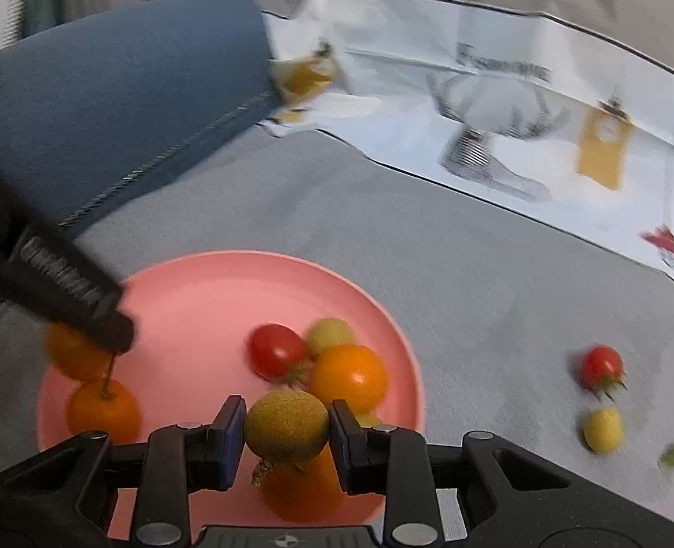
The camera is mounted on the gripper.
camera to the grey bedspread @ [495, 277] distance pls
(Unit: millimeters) 319
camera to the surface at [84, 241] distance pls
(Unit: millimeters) 277
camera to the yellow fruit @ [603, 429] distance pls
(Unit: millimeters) 205
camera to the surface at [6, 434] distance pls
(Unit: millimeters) 179
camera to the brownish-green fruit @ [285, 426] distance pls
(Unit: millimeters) 125
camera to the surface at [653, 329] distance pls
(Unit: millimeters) 285
